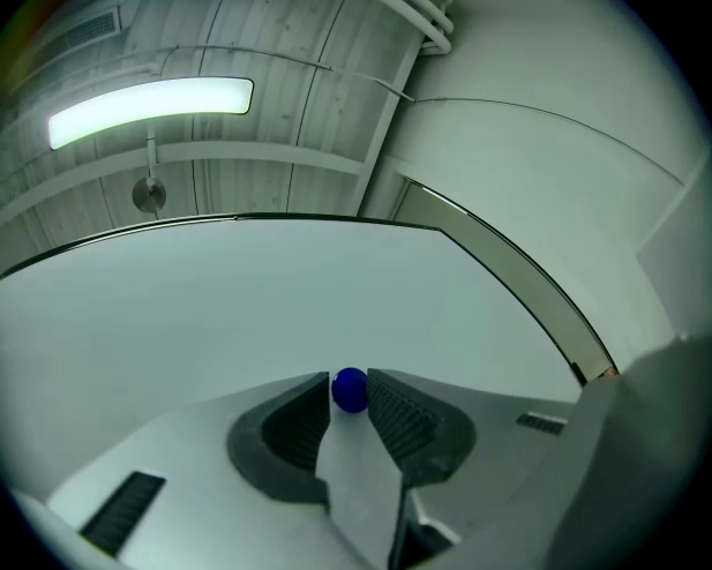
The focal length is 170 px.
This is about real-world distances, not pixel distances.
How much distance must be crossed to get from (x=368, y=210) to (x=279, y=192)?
0.77 m

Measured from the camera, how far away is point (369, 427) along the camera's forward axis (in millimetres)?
92

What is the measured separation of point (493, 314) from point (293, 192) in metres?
1.40

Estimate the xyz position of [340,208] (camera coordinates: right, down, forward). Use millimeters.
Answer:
(-130, -680, 1460)

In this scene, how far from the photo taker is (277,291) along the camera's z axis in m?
0.15

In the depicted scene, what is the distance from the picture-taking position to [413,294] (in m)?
0.21

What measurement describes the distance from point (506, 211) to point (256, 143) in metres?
1.43

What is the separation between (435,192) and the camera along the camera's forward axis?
1066 mm

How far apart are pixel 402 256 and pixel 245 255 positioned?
8.67 inches

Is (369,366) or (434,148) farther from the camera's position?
(434,148)

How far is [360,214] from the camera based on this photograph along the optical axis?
1.58 m

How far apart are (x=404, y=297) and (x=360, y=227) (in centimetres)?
16.6

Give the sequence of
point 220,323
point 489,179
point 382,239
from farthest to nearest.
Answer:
point 489,179
point 382,239
point 220,323

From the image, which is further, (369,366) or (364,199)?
(364,199)

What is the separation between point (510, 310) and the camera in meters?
0.28

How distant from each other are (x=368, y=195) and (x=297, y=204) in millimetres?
628

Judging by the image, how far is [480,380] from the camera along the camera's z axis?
5.55 inches

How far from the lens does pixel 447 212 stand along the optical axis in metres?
1.12

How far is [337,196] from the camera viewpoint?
1396 mm

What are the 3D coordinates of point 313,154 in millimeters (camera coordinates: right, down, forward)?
(-274, -860, 962)

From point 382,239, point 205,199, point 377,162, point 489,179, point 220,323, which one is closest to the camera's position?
point 220,323

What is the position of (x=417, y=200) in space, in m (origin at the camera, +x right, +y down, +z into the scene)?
(0.499, -0.688, 1.294)
